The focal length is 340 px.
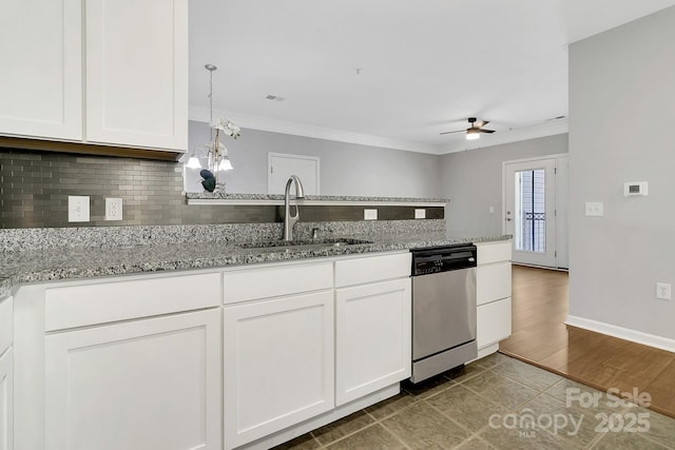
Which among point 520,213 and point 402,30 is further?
point 520,213

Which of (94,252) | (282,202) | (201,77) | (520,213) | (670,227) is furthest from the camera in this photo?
(520,213)

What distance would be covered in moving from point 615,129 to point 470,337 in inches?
85.8

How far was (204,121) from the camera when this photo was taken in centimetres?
500

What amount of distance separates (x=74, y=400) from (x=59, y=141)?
37.8 inches

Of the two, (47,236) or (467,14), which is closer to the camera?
(47,236)

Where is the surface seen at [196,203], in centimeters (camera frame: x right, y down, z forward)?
(-73, -11, 174)

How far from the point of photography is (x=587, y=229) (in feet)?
9.75

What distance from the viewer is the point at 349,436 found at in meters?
1.57

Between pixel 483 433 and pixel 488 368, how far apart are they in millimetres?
717

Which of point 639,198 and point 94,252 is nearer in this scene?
point 94,252

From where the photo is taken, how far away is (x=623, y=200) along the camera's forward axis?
9.00 feet

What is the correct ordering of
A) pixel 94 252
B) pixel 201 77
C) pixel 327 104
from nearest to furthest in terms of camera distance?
pixel 94 252 < pixel 201 77 < pixel 327 104

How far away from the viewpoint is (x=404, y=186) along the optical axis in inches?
292

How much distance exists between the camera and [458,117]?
18.3 ft

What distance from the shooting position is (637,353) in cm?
246

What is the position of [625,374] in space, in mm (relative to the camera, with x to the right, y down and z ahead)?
(1835, 953, 2141)

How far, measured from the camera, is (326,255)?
1.53m

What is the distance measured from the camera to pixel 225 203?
1.83 m

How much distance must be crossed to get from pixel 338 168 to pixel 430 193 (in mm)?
2632

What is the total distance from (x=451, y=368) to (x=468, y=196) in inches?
230

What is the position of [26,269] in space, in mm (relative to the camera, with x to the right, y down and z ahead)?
(-936, 134, 1015)

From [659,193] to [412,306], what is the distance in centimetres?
226
